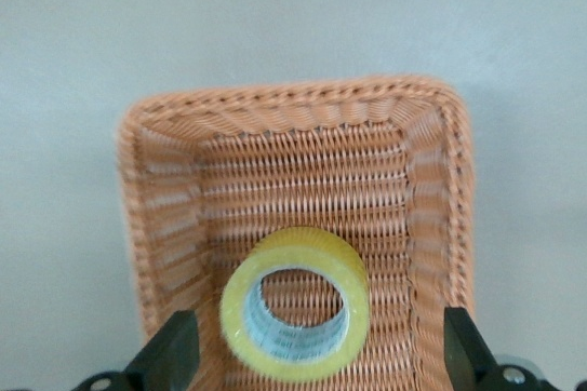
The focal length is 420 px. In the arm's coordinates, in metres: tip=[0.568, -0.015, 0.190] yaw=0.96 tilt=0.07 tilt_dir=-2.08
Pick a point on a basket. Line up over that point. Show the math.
Basket: pixel (292, 98)
Where the gripper would land: (348, 207)
Gap right in the picture ≈ -0.033 m
Gap up in the picture ≈ 0.089 m
Picture right, in the arm's axes = (cos(yaw), sin(yaw)) = (cos(0.96), sin(0.96)) = (0.574, 0.819)
Picture up, in the arm's axes = (-sin(yaw), cos(yaw)) = (-0.819, 0.574)
Move = gap right × picture right + gap up × picture up = -0.033 × (0.574, 0.819) + 0.089 × (-0.819, 0.574) = (-0.092, 0.024) m
New position = tip + move = (0.568, -0.015) + (-0.092, 0.024) = (0.476, 0.009) m
Length of the move = √((-0.092)² + 0.024²) = 0.095 m
Lined up before the move (within 0.02 m)? 0.095 ≥ 0.02, so no
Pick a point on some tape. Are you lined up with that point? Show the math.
Tape: pixel (292, 365)
Where the gripper would land: (348, 207)
Gap right in the picture ≈ -0.043 m
Gap up in the picture ≈ -0.114 m
Picture right, in the arm's axes = (cos(yaw), sin(yaw)) = (cos(0.96), sin(0.96)) = (0.574, 0.819)
Picture up, in the arm's axes = (-sin(yaw), cos(yaw)) = (-0.819, 0.574)
Move = gap right × picture right + gap up × picture up = -0.043 × (0.574, 0.819) + (-0.114) × (-0.819, 0.574) = (0.069, -0.101) m
New position = tip + move = (0.568, -0.015) + (0.069, -0.101) = (0.637, -0.116) m
Length of the move = √(0.069² + (-0.101)²) = 0.122 m
Lined up (within 0.02 m)? 0.122 ≥ 0.02, so no
